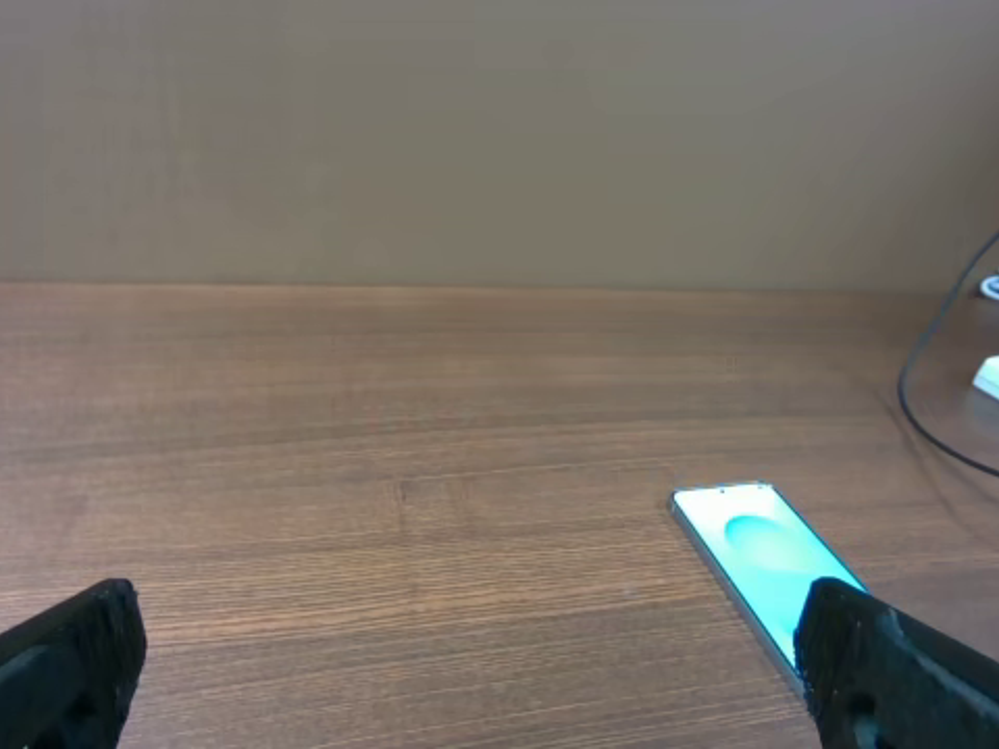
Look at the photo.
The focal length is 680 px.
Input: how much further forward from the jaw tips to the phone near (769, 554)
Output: ~20.6 cm
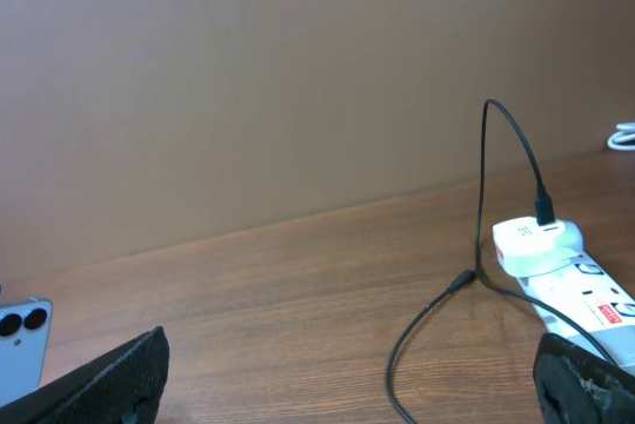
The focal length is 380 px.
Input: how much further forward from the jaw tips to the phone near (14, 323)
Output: ~11.6 cm
